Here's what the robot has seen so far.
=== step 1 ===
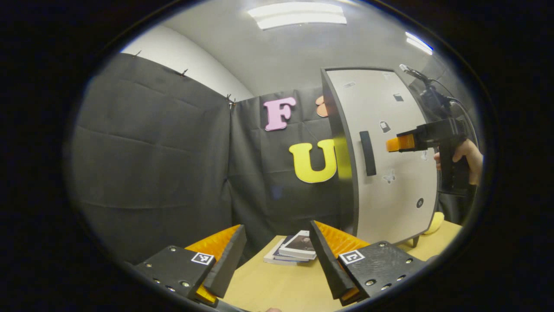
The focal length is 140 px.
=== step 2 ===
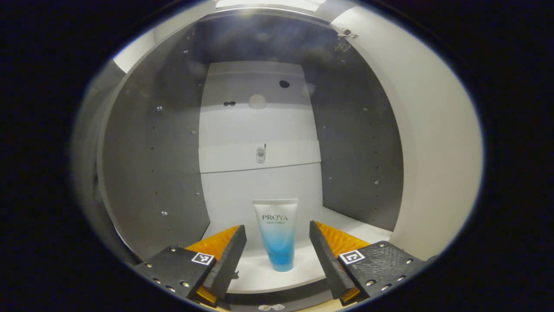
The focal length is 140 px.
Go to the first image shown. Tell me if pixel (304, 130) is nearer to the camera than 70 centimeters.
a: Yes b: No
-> b
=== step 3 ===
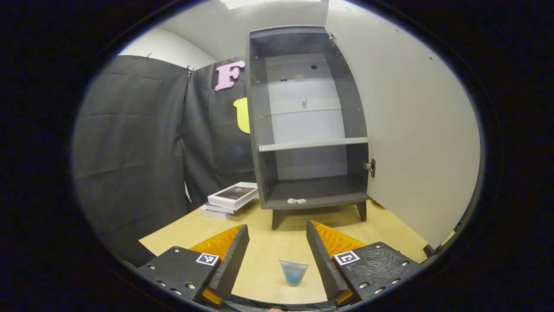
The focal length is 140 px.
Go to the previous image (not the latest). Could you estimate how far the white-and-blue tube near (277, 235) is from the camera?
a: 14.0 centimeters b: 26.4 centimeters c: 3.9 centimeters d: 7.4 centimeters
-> a
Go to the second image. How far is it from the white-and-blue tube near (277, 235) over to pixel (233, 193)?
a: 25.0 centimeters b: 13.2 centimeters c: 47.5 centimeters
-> a
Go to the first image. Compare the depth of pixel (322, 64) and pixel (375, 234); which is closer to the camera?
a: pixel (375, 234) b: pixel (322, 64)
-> a
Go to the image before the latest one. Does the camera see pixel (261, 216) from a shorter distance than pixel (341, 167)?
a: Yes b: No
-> a
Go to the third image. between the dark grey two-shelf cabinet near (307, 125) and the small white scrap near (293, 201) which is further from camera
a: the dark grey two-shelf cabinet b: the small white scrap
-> a
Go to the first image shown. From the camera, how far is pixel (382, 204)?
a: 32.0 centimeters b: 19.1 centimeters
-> a
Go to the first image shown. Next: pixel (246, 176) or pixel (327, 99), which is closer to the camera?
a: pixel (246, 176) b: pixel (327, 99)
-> b
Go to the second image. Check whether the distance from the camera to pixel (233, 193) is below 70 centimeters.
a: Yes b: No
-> a
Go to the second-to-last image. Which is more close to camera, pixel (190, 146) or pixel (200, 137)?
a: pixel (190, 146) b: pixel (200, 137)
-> a
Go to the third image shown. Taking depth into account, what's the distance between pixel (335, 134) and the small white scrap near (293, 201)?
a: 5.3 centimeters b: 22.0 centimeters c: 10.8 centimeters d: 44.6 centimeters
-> d
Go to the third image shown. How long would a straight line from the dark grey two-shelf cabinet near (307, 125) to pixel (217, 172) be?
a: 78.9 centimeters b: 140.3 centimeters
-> a
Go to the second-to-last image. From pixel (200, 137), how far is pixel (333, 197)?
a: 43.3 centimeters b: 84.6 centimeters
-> a
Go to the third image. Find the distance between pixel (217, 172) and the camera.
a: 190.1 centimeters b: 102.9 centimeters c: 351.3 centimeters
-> b
